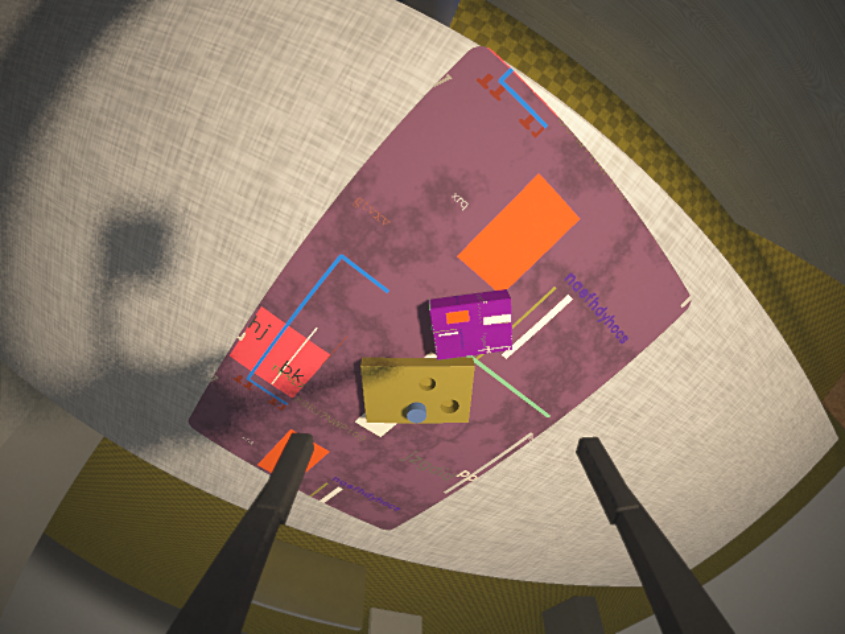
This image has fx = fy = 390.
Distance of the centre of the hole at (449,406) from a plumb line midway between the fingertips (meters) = 0.103m
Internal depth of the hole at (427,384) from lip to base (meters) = 0.006m
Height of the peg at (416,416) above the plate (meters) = 0.008m
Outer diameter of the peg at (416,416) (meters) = 0.015m
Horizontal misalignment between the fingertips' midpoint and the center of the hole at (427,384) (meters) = 0.078m
